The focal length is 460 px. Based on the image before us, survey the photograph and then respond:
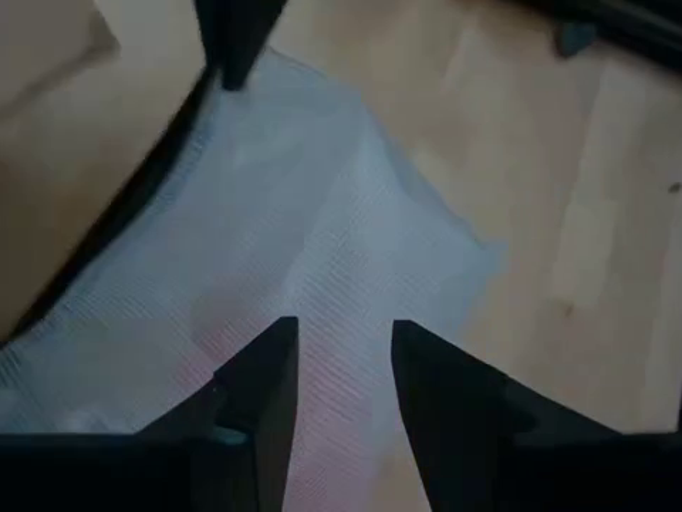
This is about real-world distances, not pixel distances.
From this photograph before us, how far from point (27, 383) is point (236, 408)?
0.848 ft

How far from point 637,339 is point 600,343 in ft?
0.10

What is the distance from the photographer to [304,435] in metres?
0.28

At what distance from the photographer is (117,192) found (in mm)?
312

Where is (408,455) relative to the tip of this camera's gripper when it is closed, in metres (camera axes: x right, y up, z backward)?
(0.041, -0.110, -0.191)

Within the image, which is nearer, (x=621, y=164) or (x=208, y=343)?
(x=208, y=343)

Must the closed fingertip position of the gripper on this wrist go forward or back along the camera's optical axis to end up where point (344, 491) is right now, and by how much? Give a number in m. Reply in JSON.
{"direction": "forward", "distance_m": 0.174}

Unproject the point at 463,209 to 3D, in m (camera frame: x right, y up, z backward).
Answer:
(0.093, 0.035, -0.359)

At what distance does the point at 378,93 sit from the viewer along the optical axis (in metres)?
0.38

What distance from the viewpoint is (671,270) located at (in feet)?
1.24

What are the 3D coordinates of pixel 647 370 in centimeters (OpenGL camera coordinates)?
(22.3, -8.4, -34.9)

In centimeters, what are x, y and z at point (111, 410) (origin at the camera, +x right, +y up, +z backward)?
(-13.6, -9.1, -26.0)

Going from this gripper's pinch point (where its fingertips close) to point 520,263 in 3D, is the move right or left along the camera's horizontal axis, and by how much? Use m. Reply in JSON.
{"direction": "right", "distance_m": 0.132}

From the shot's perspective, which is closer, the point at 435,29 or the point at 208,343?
the point at 208,343

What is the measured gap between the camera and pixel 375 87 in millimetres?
375

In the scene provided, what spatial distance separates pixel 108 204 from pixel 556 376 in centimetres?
33.7

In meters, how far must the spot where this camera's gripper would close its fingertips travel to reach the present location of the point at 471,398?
0.04

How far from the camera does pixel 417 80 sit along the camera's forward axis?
385 millimetres

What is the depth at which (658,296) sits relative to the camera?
1.210 ft

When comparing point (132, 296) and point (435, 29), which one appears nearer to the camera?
point (132, 296)

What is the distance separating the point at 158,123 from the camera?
33.3cm

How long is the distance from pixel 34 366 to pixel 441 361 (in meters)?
0.27

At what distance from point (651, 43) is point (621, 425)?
336mm

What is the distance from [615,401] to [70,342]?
14.52 inches

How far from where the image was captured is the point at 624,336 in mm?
354
